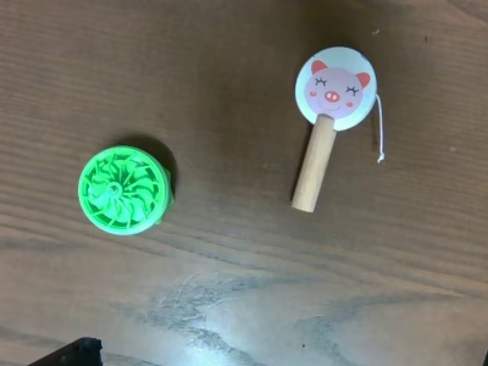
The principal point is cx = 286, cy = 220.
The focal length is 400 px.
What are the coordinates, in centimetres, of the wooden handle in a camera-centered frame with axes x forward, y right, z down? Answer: [24.0, 2.2, -5.3]
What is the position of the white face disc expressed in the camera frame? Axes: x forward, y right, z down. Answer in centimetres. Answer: [23.9, 3.0, -8.6]
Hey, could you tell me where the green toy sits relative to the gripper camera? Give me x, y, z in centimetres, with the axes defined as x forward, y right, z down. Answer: [22.8, -9.3, -1.4]
